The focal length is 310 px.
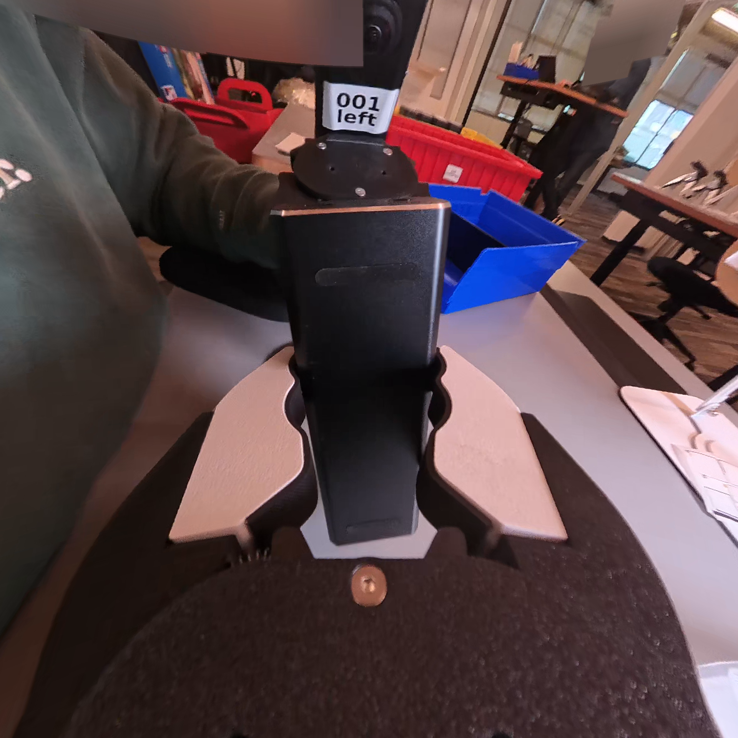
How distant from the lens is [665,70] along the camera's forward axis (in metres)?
3.888

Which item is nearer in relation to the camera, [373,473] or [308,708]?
[308,708]

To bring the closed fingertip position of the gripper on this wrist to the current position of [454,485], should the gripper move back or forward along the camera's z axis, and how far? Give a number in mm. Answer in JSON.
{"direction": "back", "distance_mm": 75}

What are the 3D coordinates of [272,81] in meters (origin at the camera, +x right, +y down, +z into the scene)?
(-0.611, -1.819, 1.957)

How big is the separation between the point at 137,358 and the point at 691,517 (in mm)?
499

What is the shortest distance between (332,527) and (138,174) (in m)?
0.361

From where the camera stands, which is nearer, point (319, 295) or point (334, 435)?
point (319, 295)

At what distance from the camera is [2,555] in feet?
0.450

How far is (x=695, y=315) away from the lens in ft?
10.095

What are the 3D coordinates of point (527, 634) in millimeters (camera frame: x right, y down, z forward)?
(23, 38, 44)

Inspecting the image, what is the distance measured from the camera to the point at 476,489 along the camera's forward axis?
0.069 metres

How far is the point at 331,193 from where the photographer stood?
0.540 ft

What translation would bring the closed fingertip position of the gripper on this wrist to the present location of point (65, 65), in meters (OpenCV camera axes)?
(-0.217, -0.209, 0.077)

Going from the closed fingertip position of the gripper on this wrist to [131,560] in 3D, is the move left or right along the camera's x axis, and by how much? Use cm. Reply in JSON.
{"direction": "left", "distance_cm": 4.3}

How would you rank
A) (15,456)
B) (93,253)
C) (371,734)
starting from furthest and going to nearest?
1. (93,253)
2. (15,456)
3. (371,734)

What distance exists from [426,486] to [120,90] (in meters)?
0.393

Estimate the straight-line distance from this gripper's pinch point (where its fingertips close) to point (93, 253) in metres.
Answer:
0.197

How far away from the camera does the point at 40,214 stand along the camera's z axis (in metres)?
0.169

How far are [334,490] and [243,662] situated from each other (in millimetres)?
90

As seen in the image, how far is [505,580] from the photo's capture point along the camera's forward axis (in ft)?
0.165

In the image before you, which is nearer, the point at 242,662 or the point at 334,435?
the point at 242,662

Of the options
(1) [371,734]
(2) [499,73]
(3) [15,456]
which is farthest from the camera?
(2) [499,73]

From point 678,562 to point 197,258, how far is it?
53.1cm

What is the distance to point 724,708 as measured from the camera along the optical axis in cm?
15.2

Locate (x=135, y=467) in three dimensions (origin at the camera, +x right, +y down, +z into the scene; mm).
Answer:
(-151, 64, 200)

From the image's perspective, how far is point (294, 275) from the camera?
0.086 metres

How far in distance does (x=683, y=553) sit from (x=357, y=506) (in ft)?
1.009
